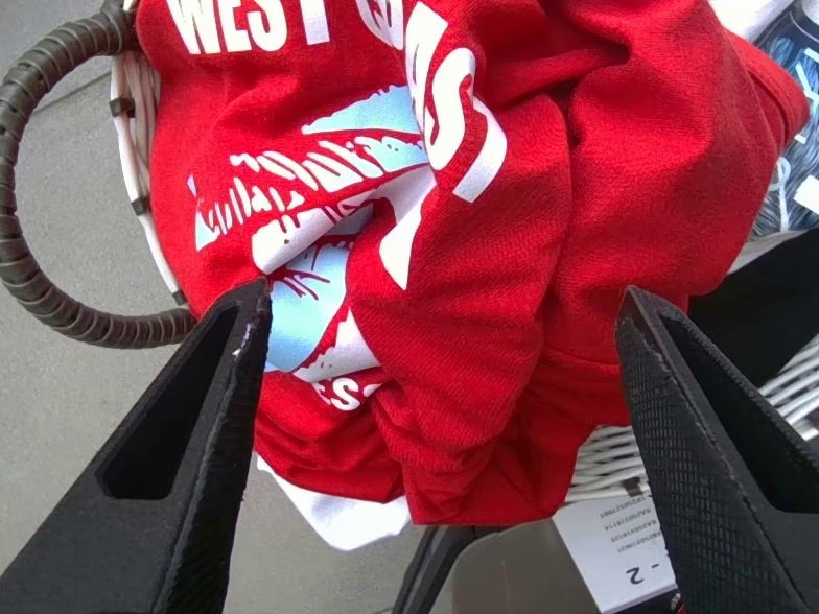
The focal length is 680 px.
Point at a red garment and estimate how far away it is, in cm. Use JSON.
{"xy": [609, 117], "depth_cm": 16.7}
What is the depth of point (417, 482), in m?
0.24
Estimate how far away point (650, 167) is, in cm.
16.3
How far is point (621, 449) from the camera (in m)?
0.31
